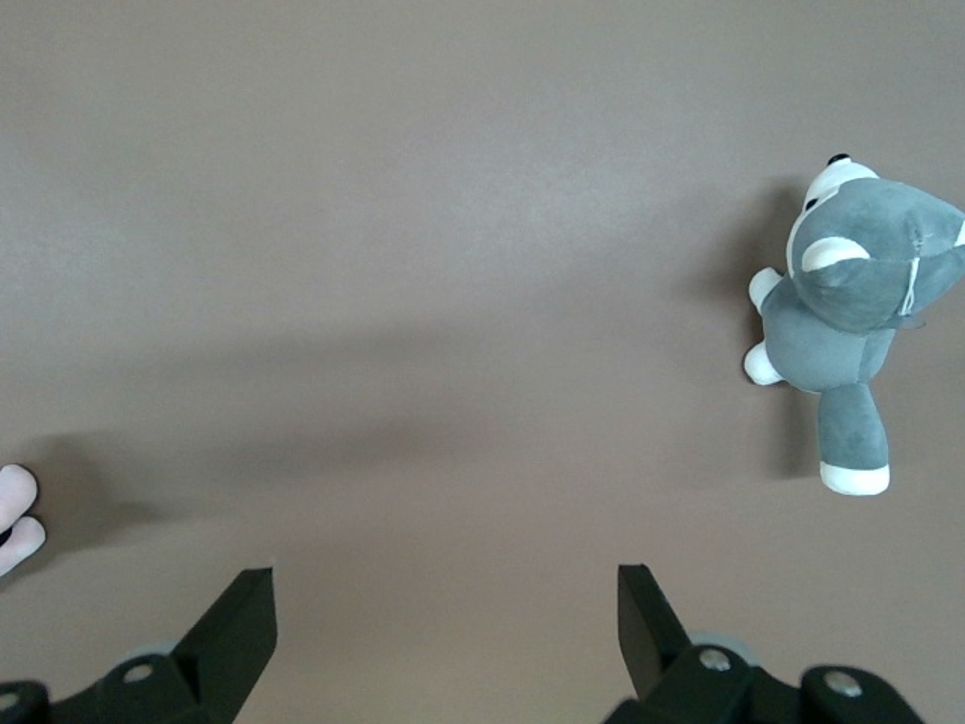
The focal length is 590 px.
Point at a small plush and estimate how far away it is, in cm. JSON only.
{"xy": [24, 528], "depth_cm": 55.1}
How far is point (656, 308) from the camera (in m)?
0.553
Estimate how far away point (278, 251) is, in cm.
53.6
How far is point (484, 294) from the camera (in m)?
0.548
